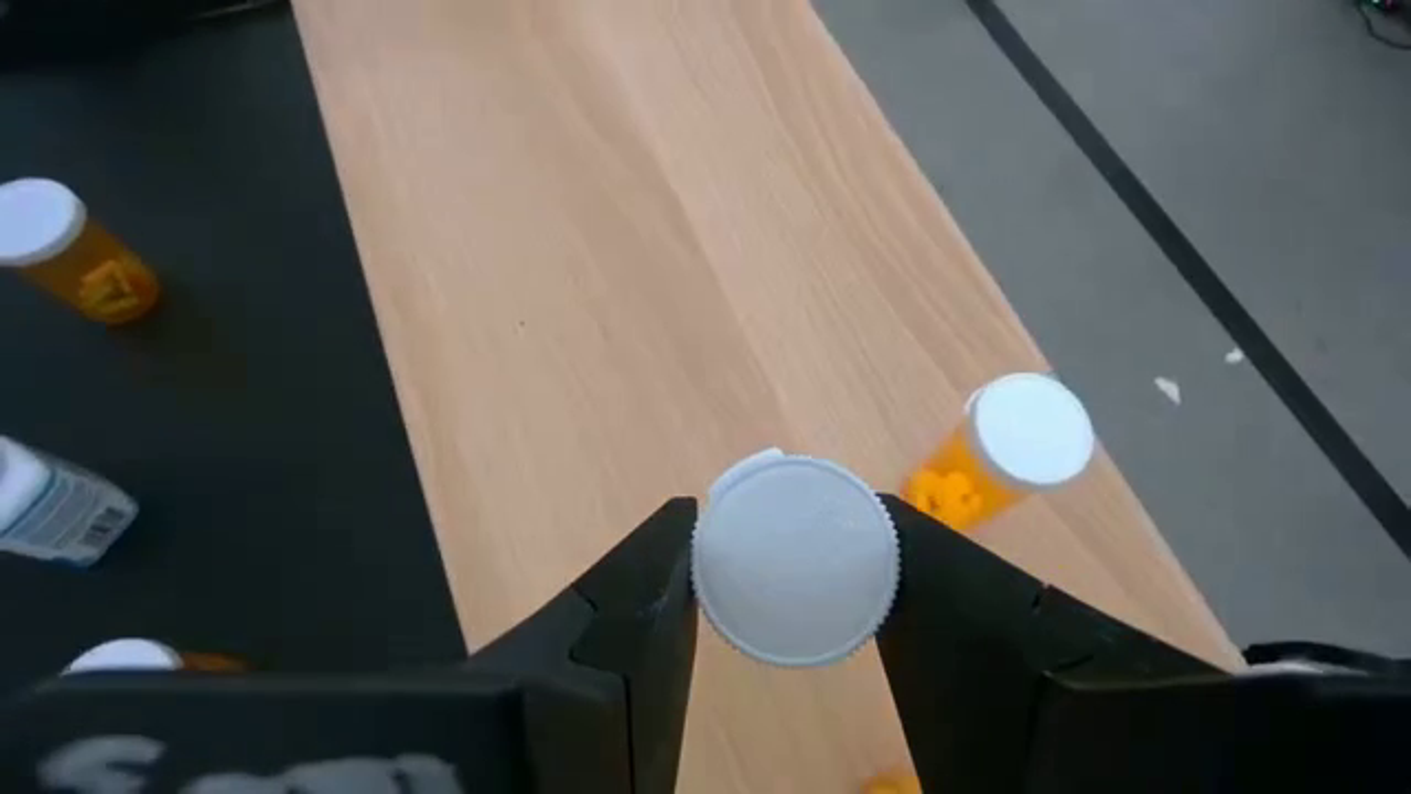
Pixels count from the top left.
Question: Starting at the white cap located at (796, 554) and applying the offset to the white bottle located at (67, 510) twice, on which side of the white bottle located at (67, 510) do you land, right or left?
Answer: left

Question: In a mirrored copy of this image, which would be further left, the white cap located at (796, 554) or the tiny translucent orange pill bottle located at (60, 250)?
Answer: the white cap

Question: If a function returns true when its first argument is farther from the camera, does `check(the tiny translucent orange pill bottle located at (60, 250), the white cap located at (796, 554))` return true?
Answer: yes

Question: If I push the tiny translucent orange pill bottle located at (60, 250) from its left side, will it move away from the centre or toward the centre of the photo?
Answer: toward the centre

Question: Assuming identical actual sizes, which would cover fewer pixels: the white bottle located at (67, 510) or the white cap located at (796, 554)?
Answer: the white bottle

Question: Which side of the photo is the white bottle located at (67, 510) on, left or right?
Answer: left

